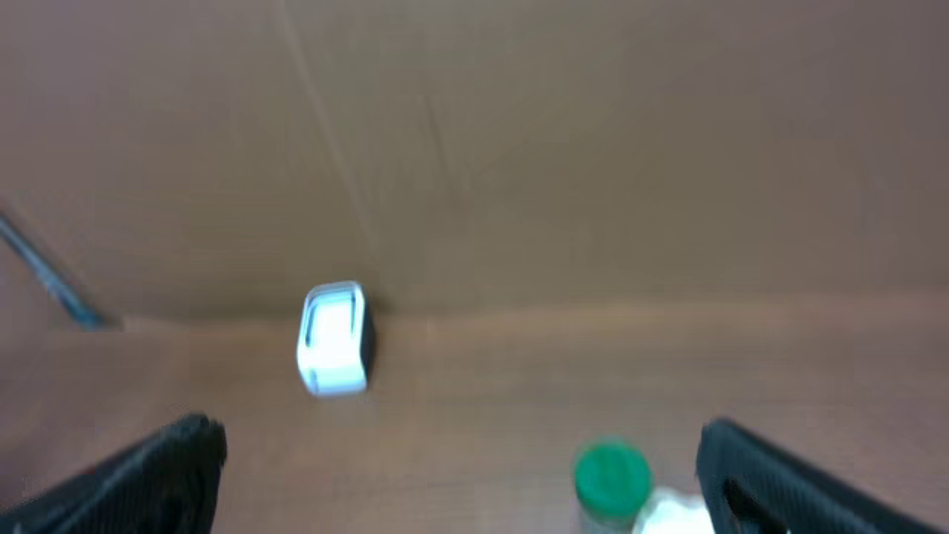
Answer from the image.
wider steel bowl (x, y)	No wider steel bowl in view
side shift to align with the green lid at x=611, y=478 (inches; positive means left)	-4.7
